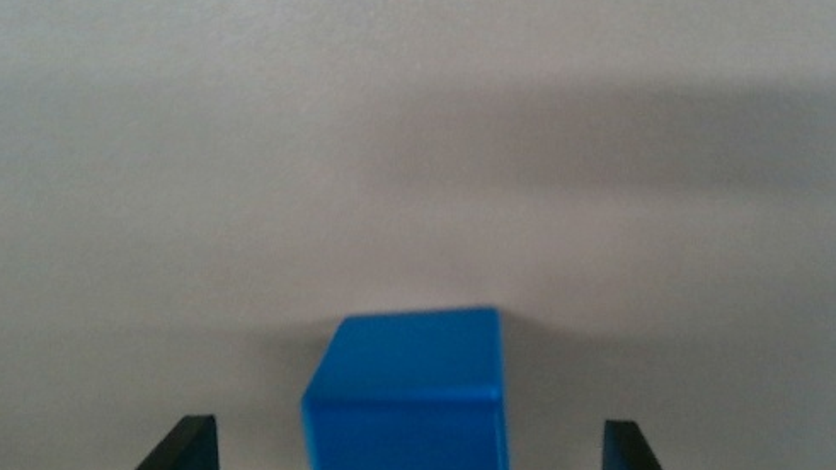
Can you tell how far the blue block located at 411,436 is from the camera? Answer in a sentence. -> It's 16.0 centimetres away.
